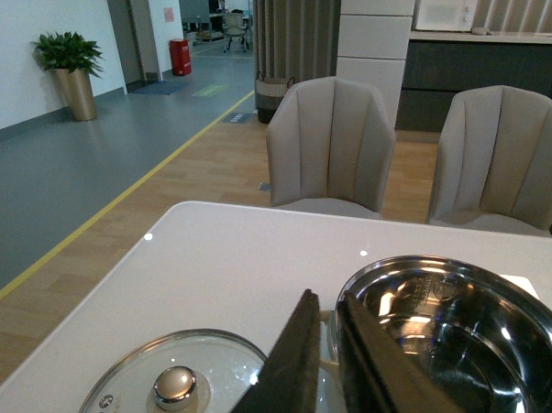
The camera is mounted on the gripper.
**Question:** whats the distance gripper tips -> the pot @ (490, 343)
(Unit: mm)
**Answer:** 403 millimetres.

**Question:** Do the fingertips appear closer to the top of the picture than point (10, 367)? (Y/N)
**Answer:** Y.

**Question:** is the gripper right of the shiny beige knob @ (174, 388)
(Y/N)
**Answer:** Y.

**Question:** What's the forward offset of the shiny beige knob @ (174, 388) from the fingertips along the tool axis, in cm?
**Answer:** 17.0 centimetres.

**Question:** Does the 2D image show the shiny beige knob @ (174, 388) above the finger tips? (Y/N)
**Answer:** N.

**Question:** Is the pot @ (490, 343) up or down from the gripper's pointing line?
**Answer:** Down.

